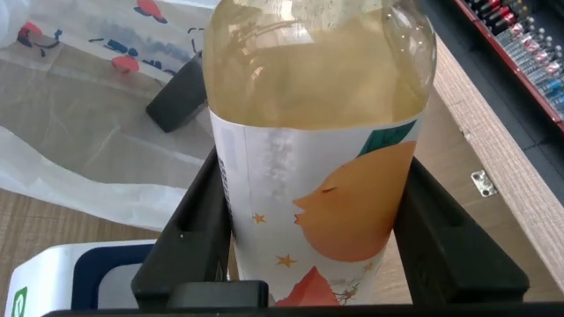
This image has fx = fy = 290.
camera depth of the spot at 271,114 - 0.063 metres
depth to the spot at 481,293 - 0.062 metres
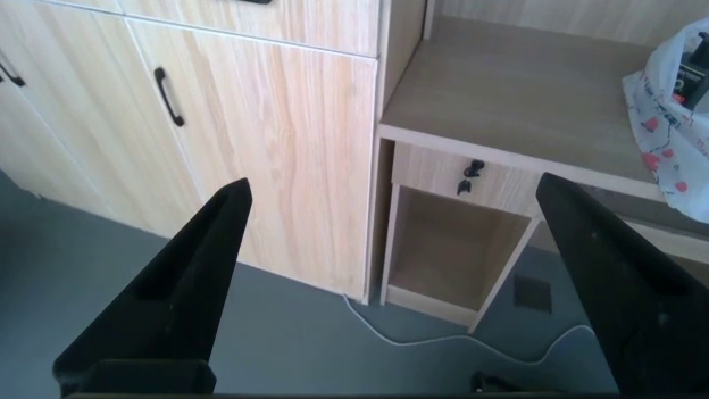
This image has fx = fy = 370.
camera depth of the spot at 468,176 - 0.620 metres
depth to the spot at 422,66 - 0.733 metres
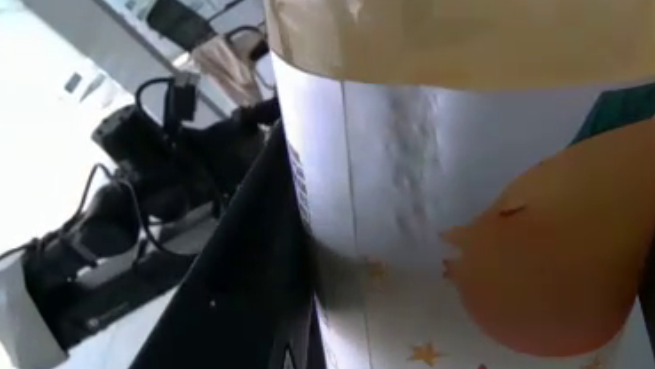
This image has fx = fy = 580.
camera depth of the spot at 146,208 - 0.631 metres
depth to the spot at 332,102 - 0.074 metres
